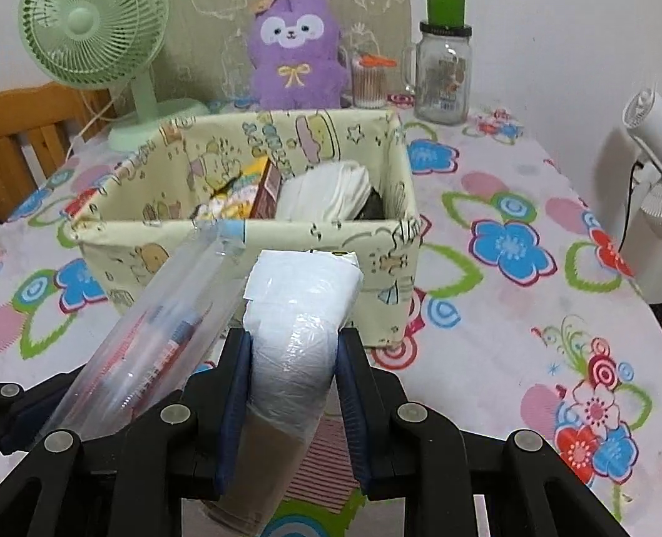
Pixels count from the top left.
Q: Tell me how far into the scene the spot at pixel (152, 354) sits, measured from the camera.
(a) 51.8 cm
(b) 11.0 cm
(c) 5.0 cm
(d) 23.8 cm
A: b
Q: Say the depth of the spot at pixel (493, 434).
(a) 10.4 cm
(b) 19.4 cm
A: b
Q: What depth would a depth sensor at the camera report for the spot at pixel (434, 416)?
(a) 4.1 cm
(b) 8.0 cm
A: b
